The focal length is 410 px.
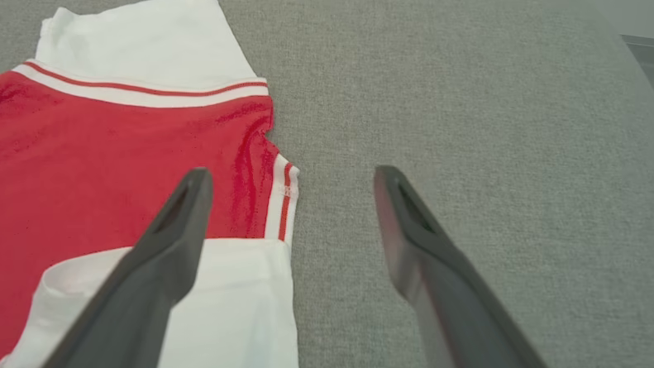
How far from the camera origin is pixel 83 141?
0.226 meters

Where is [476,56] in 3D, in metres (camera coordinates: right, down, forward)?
(0.112, -0.096, 0.315)

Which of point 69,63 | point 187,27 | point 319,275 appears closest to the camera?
point 319,275

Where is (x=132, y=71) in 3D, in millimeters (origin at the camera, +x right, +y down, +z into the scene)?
(-130, -75, 256)

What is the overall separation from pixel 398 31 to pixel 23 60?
273 mm

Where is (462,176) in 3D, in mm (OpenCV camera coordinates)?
(82, -5, 261)

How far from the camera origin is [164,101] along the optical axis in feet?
0.810

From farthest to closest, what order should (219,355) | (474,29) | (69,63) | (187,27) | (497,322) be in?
(474,29)
(187,27)
(69,63)
(219,355)
(497,322)

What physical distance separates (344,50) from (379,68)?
0.029m

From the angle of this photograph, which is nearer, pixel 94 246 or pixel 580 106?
pixel 94 246

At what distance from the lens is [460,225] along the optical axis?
246 mm

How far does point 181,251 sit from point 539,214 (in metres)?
0.235

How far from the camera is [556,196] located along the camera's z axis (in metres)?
0.268

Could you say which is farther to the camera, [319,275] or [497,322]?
[319,275]

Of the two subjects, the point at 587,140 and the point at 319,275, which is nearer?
the point at 319,275

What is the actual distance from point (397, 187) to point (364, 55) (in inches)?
8.60

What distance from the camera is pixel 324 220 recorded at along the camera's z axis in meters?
0.233

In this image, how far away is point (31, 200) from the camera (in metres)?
0.208

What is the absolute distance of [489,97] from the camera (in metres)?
0.295

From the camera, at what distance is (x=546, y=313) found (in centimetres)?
23.4

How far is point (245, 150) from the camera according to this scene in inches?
9.28

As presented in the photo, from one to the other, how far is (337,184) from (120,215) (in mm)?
123

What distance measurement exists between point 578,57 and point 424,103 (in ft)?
0.494
